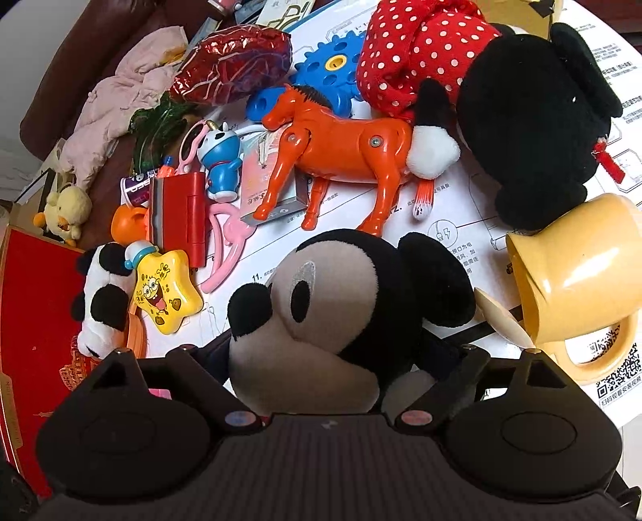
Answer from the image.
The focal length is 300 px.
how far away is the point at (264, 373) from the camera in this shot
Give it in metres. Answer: 0.096 metres
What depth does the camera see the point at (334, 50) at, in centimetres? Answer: 27.8 centimetres
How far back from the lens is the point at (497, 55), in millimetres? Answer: 110 millimetres
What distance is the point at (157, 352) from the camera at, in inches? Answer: 12.5 inches
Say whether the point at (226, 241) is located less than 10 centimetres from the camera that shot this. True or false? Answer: false
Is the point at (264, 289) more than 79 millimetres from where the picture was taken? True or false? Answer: true
